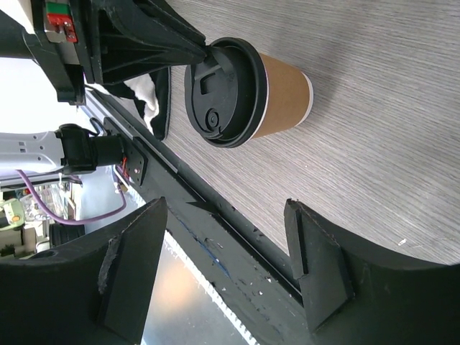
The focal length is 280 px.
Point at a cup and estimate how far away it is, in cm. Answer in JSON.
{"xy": [245, 95], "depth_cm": 20.5}
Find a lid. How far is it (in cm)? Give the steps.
Pixel: (226, 86)
Opposite edges: (226, 38), (226, 146)
Size in pixels = 146 − 38 = 108 px
Actual size ≈ 8.5 cm
Distance = focal length × actual size ÷ size in pixels = 280 × 8.5 ÷ 108 = 22.0 cm
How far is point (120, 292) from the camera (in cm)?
9.0
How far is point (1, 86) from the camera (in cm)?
66.6
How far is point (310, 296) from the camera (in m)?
0.108
